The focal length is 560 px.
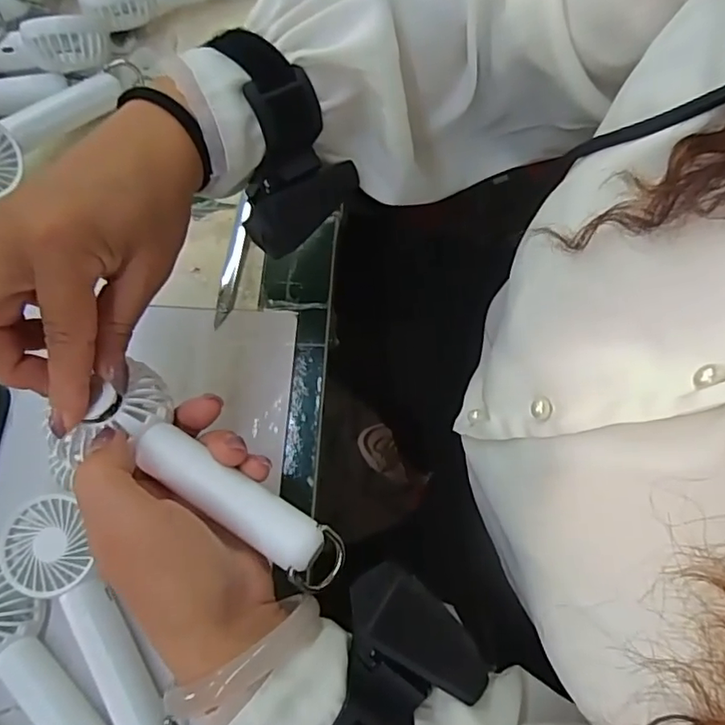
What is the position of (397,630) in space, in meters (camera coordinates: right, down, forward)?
(0.015, 0.114, 0.234)

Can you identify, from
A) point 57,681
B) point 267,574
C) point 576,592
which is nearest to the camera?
point 576,592

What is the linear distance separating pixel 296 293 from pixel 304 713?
0.258 metres

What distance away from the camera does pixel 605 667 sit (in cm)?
18.2

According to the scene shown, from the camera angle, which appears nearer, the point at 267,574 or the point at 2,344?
the point at 2,344

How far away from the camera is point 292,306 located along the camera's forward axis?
392 millimetres

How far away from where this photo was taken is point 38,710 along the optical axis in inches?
11.54

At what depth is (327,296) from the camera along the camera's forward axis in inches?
15.38

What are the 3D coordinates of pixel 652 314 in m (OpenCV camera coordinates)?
(0.107, -0.017, 0.207)

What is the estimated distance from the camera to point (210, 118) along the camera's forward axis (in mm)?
254

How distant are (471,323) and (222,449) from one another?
47.8cm

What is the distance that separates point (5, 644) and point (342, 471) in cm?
78.8

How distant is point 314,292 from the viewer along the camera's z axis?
1.282 ft

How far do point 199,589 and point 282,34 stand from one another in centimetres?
25.3

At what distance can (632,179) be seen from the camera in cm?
21.2

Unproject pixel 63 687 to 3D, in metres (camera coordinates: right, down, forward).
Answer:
(-0.167, 0.182, 0.306)

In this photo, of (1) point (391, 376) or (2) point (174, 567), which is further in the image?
(1) point (391, 376)

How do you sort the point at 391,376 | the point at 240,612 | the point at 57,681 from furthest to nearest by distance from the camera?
the point at 391,376 → the point at 57,681 → the point at 240,612

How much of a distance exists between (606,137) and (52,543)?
35.5 centimetres

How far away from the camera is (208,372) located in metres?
0.380

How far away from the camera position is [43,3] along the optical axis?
45.2 cm

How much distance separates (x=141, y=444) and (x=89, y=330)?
0.184 feet

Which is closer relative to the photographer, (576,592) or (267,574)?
(576,592)
